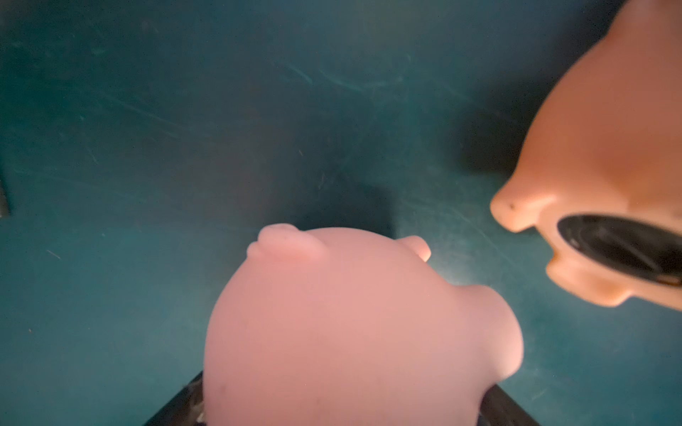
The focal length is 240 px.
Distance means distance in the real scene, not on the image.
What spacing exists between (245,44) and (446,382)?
0.494ft

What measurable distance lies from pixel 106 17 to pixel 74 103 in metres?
0.042

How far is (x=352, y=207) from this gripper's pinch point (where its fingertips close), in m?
0.071

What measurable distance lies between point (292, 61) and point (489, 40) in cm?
9.8

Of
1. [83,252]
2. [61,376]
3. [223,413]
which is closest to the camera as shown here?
[223,413]

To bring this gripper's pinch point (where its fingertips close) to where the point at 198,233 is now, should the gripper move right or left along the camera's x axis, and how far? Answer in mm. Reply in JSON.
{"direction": "left", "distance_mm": 82}

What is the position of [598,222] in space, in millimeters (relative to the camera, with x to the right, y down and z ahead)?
(100, 0, 90)

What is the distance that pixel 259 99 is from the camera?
120 millimetres

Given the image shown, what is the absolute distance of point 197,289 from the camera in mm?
151

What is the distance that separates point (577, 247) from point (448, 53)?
0.102 m

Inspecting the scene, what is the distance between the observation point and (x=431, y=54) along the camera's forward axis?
0.117 metres

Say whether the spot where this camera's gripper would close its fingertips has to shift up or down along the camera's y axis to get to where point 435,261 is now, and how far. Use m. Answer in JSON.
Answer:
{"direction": "up", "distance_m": 0.027}

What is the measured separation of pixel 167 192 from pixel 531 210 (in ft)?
0.587

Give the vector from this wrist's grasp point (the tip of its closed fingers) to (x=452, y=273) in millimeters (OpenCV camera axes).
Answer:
(73, -19, 57)

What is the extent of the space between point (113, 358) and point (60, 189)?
109 mm

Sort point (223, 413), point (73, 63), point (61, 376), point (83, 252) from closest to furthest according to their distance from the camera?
point (223, 413) → point (73, 63) → point (83, 252) → point (61, 376)

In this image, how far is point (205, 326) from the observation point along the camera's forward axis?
0.520 ft

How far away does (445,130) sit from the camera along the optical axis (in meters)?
0.127

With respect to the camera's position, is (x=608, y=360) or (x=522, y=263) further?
(x=608, y=360)

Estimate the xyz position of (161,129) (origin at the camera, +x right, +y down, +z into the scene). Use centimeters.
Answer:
(-9.1, -4.4, 12.3)

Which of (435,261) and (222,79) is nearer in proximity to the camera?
(222,79)

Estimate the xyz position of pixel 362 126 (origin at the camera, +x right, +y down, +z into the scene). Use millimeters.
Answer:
(13, -46, 124)

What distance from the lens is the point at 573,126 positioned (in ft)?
0.266

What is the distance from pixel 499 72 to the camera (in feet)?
0.395

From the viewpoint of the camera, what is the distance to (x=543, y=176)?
0.090m

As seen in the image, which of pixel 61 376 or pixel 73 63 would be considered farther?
pixel 61 376

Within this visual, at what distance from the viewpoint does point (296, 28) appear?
0.112 meters
